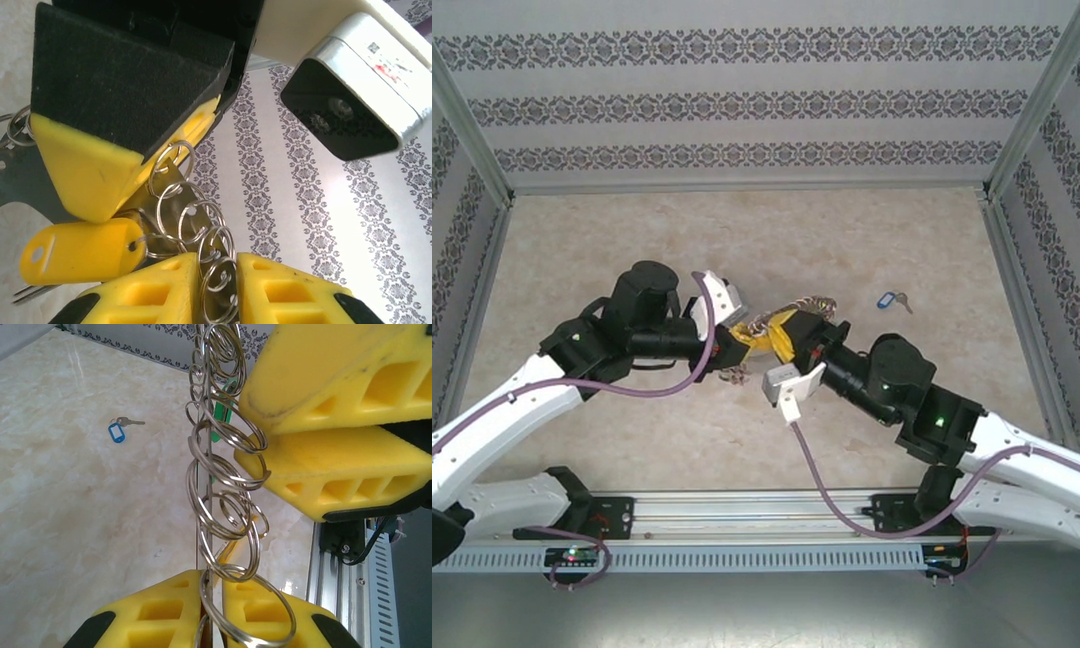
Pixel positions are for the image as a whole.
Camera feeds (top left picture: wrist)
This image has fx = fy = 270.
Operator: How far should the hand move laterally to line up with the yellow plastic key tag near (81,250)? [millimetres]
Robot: 46 to the left
